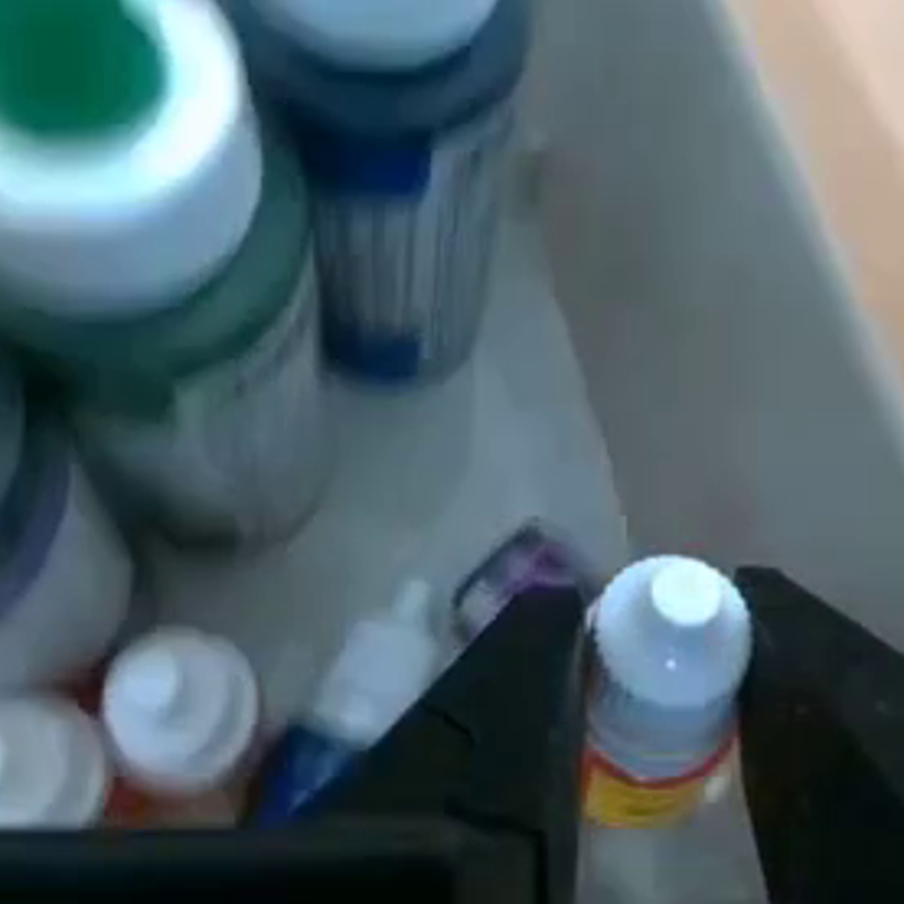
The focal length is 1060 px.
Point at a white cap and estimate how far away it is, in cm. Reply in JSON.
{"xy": [181, 683], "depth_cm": 11.8}
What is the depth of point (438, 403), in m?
0.183
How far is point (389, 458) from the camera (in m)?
0.178
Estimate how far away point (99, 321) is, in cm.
10.1
